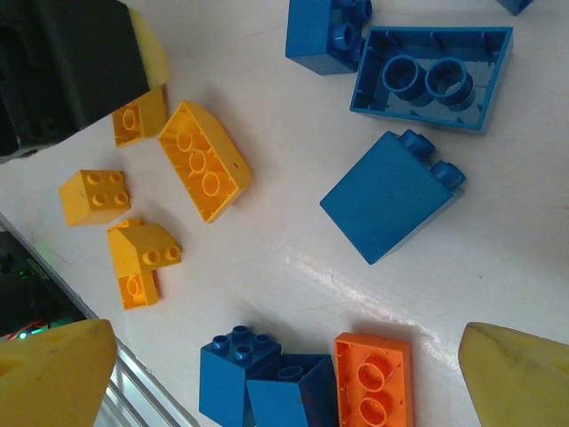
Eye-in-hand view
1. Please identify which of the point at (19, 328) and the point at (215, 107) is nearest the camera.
The point at (215, 107).
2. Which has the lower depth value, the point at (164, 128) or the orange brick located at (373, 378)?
The orange brick located at (373, 378).
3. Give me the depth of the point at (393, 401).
5.9 inches.
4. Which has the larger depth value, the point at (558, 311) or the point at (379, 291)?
The point at (379, 291).
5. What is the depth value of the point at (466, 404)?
5.6 inches.
